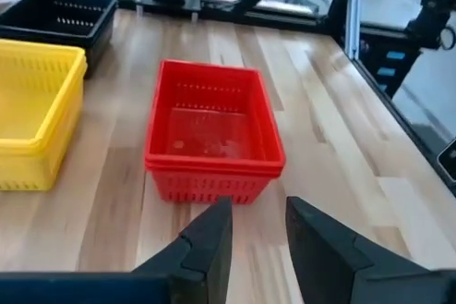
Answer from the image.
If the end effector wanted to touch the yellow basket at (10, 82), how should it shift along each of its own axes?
26.7 centimeters to the left, 2.3 centimeters up and 24.8 centimeters forward.

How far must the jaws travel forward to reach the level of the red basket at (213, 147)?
About 23.0 centimeters.

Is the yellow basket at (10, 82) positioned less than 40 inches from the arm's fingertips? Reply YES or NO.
YES.

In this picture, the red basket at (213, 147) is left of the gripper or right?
Left.

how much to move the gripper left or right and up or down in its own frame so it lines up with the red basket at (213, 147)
3.6 centimeters to the left and 4.8 centimeters down.

